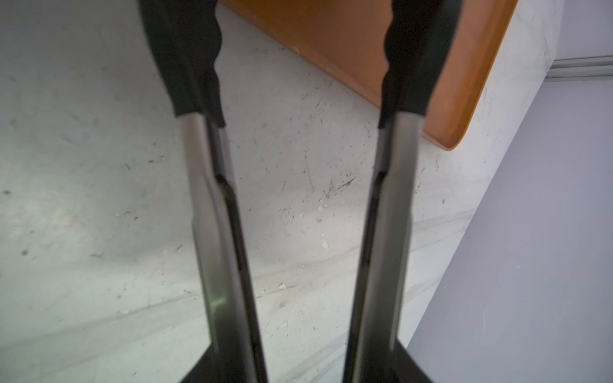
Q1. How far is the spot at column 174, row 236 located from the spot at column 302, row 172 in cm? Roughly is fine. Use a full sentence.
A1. The actual distance between the spot at column 174, row 236 and the spot at column 302, row 172 is close to 8 cm.

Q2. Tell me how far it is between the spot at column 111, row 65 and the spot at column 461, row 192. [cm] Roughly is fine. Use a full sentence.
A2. The actual distance between the spot at column 111, row 65 and the spot at column 461, row 192 is close to 44 cm.

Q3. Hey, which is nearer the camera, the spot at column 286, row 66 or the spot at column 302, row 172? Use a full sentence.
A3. In the comparison between the spot at column 286, row 66 and the spot at column 302, row 172, the closer to the camera is the spot at column 286, row 66.

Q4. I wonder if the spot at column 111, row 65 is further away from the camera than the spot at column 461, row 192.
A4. no

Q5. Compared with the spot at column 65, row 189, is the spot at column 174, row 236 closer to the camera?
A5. no

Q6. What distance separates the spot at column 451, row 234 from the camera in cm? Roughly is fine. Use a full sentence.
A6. The distance between the lens and the spot at column 451, row 234 is 40 cm.

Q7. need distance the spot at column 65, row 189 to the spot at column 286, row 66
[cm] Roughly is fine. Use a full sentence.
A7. Taking depth into account, the spot at column 65, row 189 and the spot at column 286, row 66 are 11 cm apart.

